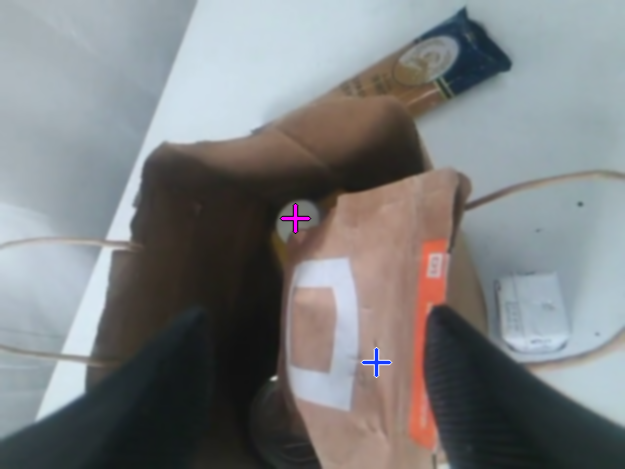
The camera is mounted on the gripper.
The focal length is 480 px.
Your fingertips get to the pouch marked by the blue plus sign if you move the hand 2.6 cm to the right, 6.0 cm down and 6.8 cm forward.
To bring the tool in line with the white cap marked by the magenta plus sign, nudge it left.
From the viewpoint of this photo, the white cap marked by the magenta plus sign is 36.5 cm away.
